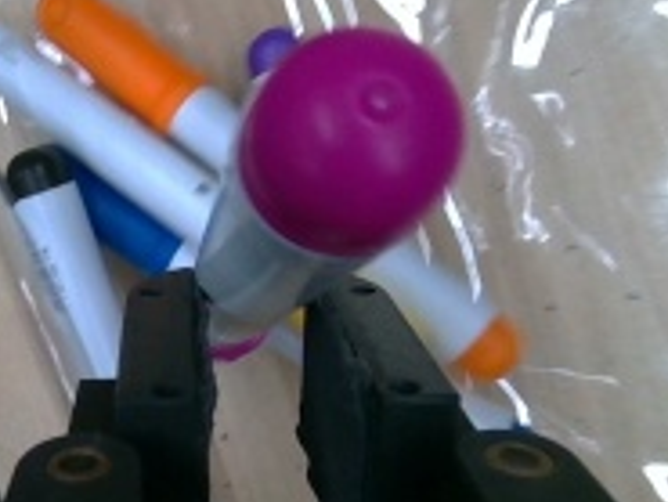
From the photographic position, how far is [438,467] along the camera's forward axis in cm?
8.0

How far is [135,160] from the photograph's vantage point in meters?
0.173

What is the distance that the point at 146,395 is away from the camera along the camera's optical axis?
0.077m

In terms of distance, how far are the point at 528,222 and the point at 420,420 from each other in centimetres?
13.2

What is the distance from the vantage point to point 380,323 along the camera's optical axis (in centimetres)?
9.5

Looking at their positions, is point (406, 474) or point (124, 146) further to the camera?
point (124, 146)

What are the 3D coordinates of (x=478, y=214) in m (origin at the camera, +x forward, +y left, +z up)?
(0.202, -0.034, 0.009)

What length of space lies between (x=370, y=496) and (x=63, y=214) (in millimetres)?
119

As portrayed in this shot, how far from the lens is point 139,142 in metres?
0.174

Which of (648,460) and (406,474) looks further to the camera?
(648,460)

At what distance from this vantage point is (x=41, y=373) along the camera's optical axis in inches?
7.73

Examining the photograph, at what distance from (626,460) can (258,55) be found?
134 millimetres

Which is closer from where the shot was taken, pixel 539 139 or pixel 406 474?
pixel 406 474

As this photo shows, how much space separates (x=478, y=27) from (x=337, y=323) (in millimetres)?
126

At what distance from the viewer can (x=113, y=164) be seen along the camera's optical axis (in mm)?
174

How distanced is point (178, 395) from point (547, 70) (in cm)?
15.1

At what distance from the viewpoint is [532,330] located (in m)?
0.205

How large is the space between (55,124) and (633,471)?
16.4 cm

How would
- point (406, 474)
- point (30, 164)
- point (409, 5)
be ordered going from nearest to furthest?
1. point (406, 474)
2. point (30, 164)
3. point (409, 5)

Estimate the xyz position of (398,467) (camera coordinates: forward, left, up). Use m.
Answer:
(0.079, -0.006, -0.021)

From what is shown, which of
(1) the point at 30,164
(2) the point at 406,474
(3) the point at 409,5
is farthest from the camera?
(3) the point at 409,5

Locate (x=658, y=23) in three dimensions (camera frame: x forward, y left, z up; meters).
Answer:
(0.203, -0.074, 0.053)

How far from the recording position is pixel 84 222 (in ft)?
0.579
